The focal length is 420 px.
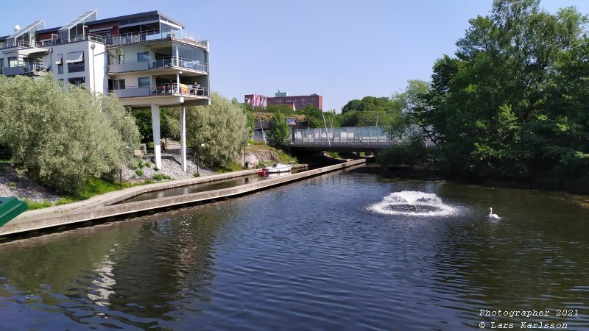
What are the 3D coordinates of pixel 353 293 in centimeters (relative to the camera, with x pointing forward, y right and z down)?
(1418, 200, 430)

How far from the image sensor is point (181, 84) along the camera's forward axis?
1896 inches

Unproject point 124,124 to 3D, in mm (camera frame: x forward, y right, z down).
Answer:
(41125, -16651, -3992)

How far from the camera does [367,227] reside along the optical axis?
24.4 m

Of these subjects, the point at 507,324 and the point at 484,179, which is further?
the point at 484,179

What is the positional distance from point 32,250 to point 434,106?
5573 cm

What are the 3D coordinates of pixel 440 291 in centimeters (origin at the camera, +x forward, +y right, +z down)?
(1436, 499, 431)

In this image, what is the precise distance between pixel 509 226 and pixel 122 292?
21.1 meters

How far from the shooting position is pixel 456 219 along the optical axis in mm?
26688

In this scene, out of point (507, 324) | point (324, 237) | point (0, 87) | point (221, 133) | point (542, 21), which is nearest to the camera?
point (507, 324)

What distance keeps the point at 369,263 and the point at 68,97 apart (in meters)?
26.3

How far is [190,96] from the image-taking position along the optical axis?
47812 mm

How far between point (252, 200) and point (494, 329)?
27044mm

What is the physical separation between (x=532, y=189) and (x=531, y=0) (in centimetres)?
2192

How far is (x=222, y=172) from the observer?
59281mm

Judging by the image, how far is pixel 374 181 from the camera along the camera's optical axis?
5222 cm

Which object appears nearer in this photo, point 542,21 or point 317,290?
point 317,290

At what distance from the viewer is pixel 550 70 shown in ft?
154

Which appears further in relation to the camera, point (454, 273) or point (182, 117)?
point (182, 117)

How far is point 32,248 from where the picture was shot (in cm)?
2050

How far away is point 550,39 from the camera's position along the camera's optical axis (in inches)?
1827

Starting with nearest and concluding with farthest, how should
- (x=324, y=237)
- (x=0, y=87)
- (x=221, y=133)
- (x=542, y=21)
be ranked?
(x=324, y=237)
(x=0, y=87)
(x=542, y=21)
(x=221, y=133)

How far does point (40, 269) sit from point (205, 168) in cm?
4063
